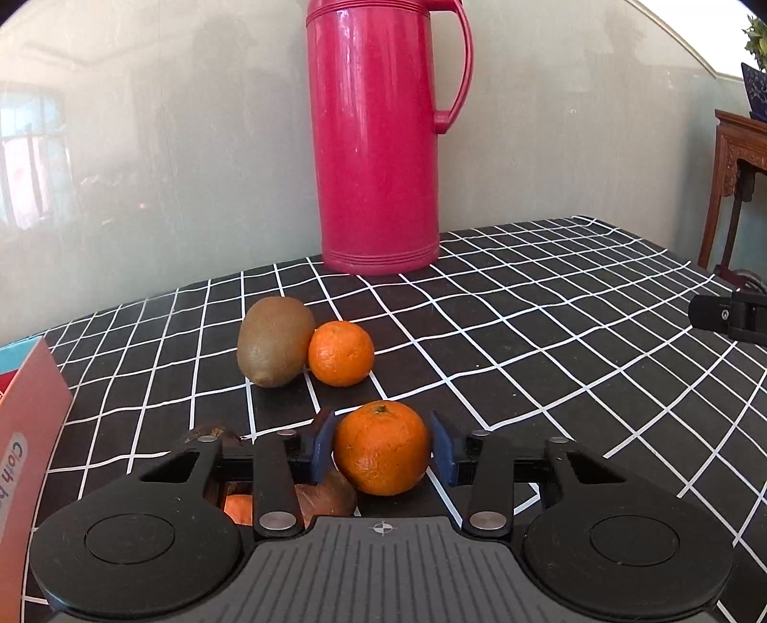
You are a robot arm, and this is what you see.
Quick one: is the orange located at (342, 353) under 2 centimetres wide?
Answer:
Nope
